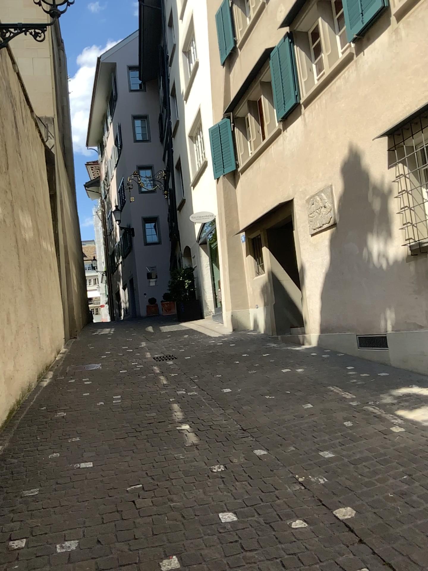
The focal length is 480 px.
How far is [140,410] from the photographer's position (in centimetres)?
482

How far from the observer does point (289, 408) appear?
4645 mm

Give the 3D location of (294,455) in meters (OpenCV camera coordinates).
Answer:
(0.59, 1.28, 3.55)

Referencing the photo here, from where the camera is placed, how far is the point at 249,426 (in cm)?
423

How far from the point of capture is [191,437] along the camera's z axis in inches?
159

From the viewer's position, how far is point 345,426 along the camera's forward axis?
405 cm

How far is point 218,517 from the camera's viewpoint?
272cm

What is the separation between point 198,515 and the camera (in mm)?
2758

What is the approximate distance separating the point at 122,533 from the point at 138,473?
752 mm

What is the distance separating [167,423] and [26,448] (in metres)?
1.21

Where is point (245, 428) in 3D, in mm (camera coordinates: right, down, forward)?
(267, 1270, 4188)

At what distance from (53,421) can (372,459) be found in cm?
292

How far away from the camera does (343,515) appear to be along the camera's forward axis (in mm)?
2686

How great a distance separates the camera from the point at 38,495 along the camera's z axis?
10.2 feet

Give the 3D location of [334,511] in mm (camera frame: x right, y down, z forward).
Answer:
(687, 1304, 2736)
